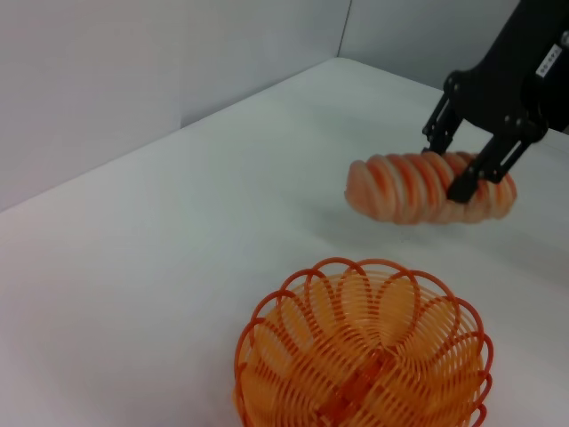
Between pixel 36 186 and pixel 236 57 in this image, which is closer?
pixel 36 186

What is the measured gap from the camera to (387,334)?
1.307 ft

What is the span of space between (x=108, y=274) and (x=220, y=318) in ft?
0.315

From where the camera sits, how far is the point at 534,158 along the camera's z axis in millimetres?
682

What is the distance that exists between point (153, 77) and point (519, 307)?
0.388m

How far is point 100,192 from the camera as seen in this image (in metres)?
0.496

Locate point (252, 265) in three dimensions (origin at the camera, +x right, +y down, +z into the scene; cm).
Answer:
(-2.1, 4.1, 44.7)

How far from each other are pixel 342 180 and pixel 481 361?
25.5 centimetres

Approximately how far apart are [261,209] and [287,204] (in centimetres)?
2.8

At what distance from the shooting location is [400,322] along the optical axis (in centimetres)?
40.3

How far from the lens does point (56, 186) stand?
49.0 centimetres

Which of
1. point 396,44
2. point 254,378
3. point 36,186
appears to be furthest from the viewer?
point 396,44

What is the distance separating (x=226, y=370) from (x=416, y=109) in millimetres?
518

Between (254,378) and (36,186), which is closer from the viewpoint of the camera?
(254,378)

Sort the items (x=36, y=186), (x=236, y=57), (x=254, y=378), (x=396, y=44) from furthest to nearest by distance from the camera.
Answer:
(x=396, y=44) → (x=236, y=57) → (x=36, y=186) → (x=254, y=378)

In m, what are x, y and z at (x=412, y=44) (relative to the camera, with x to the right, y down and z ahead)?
(0.214, -0.274, 0.871)

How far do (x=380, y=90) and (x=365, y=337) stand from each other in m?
0.494

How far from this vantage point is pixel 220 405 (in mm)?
343

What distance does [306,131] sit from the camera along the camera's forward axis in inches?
25.81

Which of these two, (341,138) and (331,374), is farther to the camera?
(341,138)

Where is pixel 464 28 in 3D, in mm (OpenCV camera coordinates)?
(281, -285, 827)

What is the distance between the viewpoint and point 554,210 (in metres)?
0.586

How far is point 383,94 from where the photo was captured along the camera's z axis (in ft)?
2.577
